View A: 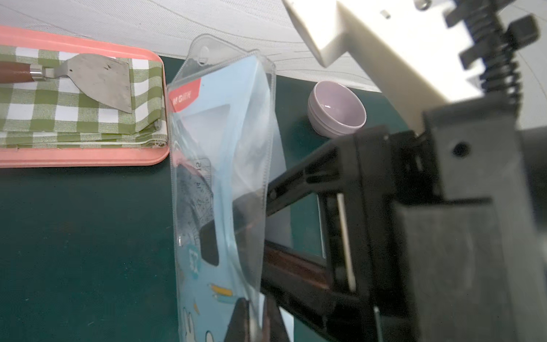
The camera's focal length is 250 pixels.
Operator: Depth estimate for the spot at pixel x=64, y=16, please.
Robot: 35.1 cm
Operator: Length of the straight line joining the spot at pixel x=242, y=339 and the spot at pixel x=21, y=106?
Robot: 39.1 cm
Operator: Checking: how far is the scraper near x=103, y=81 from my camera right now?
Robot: 33.0 cm
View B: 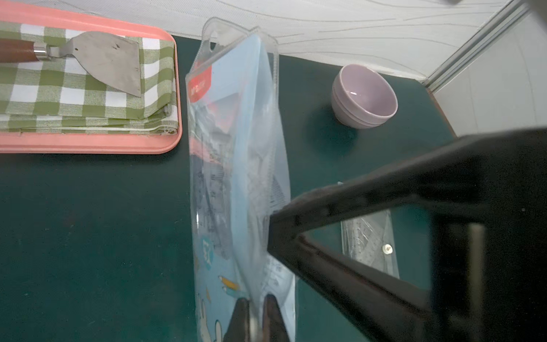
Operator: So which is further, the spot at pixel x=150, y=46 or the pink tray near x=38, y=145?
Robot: The spot at pixel x=150, y=46
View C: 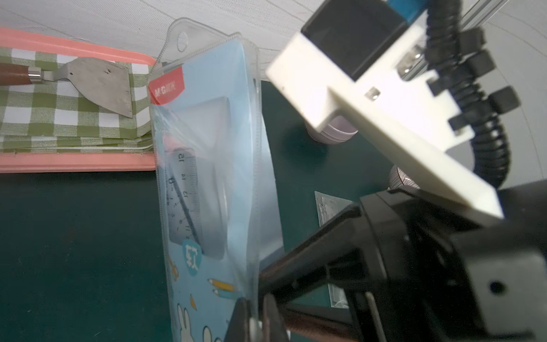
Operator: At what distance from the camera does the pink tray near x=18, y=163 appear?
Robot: 24.4 cm
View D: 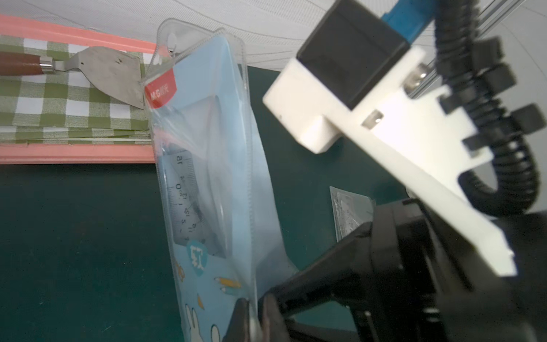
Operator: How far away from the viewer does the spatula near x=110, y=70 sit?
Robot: 31.8 cm
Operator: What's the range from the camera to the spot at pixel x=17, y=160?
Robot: 23.5 cm
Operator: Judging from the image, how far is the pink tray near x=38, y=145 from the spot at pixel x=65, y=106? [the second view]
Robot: 5.4 cm
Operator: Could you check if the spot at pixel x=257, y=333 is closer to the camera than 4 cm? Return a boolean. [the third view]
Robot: False
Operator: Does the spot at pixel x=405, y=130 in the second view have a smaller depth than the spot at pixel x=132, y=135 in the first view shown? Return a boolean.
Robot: False
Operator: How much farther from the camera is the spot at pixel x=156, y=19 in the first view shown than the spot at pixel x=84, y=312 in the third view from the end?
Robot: 19.1 cm
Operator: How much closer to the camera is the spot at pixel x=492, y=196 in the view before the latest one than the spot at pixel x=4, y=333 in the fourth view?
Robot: 9.5 cm
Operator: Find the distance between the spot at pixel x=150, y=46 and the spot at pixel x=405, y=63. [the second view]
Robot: 56.7 cm
